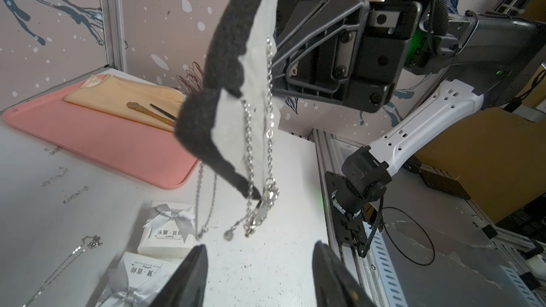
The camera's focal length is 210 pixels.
Input: If the robot kept only the left half of the image, would the part of the pink tray near (143,151) still be visible?
Output: yes
Input: If I flick the pink tray near (143,151) sideways toward whichever left-or-right border of the image is closest, does it go left or right?
Output: left
